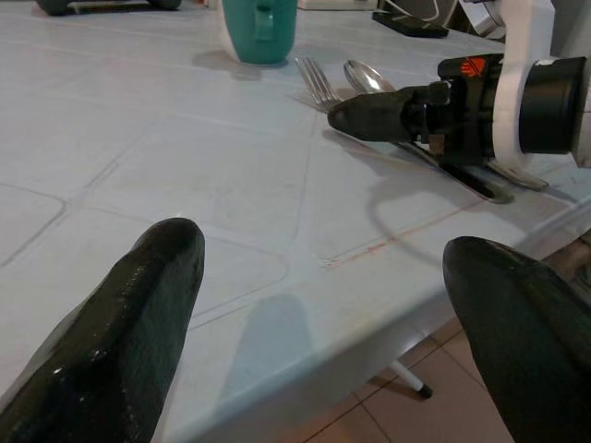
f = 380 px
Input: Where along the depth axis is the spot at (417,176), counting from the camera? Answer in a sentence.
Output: The depth of the spot at (417,176) is 23.2 centimetres.
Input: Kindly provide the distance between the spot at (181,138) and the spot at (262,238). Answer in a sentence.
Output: The vector from the spot at (181,138) to the spot at (262,238) has a length of 11.2 centimetres.
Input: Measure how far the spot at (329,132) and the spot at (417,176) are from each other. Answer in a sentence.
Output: The spot at (417,176) lies at a distance from the spot at (329,132) of about 7.6 centimetres.
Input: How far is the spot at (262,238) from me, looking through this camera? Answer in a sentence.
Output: In this image, the depth of the spot at (262,238) is roughly 17.6 centimetres.
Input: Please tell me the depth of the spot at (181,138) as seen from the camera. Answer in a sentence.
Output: The estimated depth of the spot at (181,138) from the camera is 24.6 centimetres.
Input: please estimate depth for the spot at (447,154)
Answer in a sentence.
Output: The range from the camera to the spot at (447,154) is 21.9 centimetres.
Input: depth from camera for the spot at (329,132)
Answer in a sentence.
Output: The distance between the lens and the spot at (329,132) is 27.3 centimetres.
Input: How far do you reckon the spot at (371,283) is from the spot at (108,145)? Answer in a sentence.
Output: The real-world distance between the spot at (371,283) and the spot at (108,145) is approximately 18.1 centimetres.
